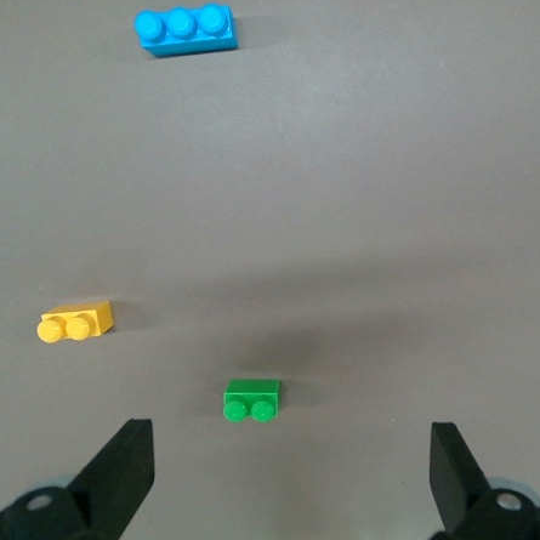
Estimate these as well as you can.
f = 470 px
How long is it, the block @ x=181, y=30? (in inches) 3.8 in.
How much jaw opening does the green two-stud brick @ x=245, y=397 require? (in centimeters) 6.3 cm.
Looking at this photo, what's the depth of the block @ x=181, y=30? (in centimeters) 46.3 cm.
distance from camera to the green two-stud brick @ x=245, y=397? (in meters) 0.546 m.
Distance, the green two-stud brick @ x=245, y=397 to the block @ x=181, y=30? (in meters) 0.400 m.
